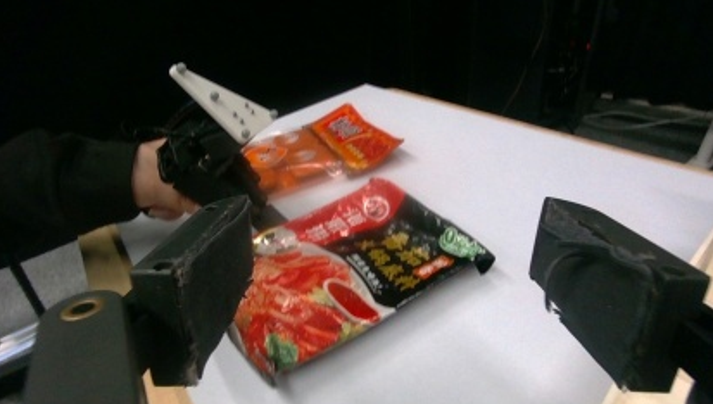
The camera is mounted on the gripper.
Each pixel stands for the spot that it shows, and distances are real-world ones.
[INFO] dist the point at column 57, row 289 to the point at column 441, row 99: 1.7 metres
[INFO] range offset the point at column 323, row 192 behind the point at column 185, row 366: 0.4 metres
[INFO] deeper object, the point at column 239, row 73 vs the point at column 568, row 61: The point at column 568, row 61
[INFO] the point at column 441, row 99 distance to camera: 1.7 metres
